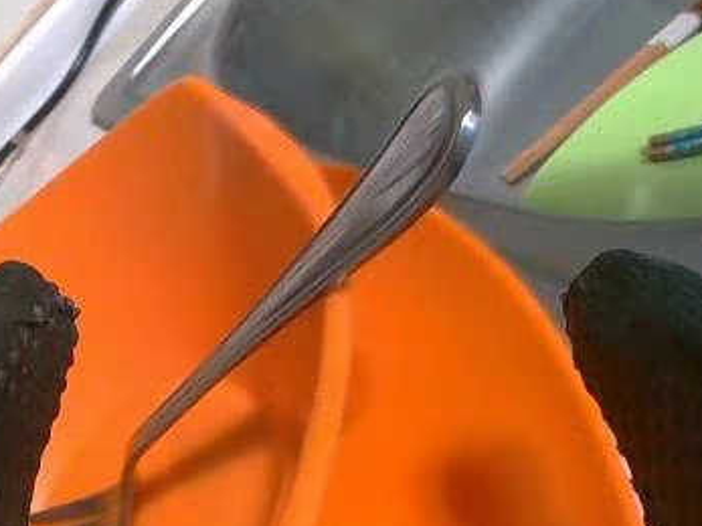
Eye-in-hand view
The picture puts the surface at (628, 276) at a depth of 0.096 m.
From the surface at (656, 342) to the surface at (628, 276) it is 0.010 m.
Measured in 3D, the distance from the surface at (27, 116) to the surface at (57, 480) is 0.295 m.
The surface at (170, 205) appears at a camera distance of 0.216 m.
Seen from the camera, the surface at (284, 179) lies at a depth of 0.161 m.
